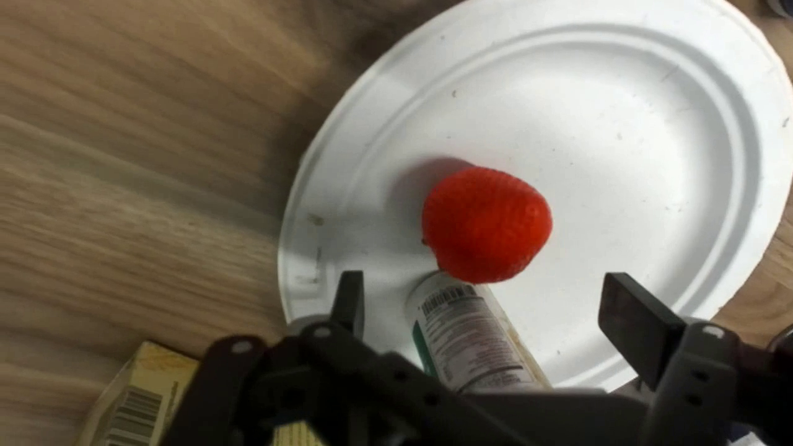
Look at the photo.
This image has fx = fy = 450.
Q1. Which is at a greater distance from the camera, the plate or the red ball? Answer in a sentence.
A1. Of the plate and the red ball, the camera is farther from the plate.

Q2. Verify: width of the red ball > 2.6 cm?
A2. yes

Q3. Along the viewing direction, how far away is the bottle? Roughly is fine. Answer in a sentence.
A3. The estimated depth of the bottle from the camera is 17 cm.

